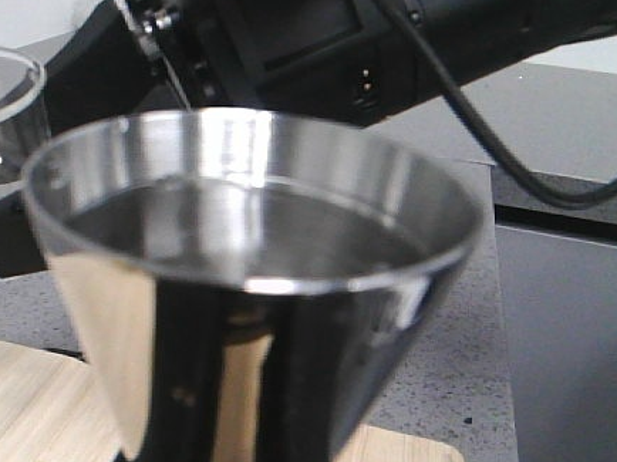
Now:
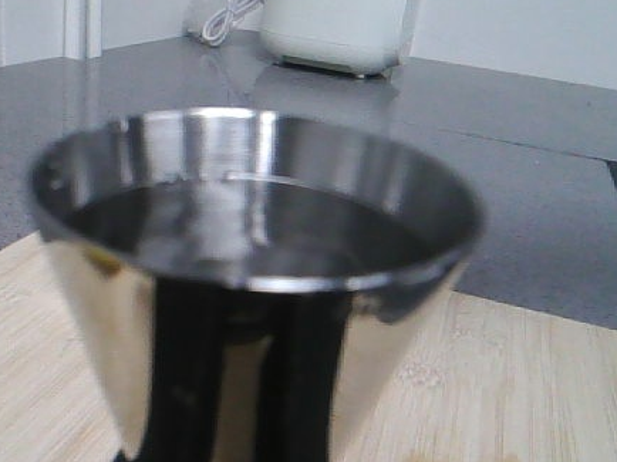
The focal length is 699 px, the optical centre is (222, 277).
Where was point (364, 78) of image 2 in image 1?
hidden
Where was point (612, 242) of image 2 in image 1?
[472, 283]
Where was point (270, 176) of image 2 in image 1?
moved
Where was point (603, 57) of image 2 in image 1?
hidden
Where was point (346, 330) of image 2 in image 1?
moved
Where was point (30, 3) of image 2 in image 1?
out of view
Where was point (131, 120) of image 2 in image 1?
moved
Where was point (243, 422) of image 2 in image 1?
moved
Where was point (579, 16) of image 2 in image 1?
out of view
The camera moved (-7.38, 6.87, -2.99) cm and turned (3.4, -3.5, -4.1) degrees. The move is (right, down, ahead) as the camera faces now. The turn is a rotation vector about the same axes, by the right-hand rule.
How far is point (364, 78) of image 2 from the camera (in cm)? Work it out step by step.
Same point in image 1: hidden, so can't triangulate
Estimated depth ≈ 98.8 cm
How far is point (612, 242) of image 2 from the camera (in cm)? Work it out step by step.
Same point in image 1: (472, 283)
Lens distortion: small
Without the rotation = (472, 283) rotated by (-3.4, 3.5, 4.1) degrees = (520, 345)
Shift in y = 345 − 242 = 103 px
Pixels from centre = 345 − 277 = 68 px
Depth = (focal length × move down − pixels from centre × move ahead) ÷ shift = (699 × 6.87 − 68 × (-2.99)) ÷ 103 = (4802.13 − (-203.32)) ÷ 103 = 5005.45 ÷ 103 = 48.6 cm
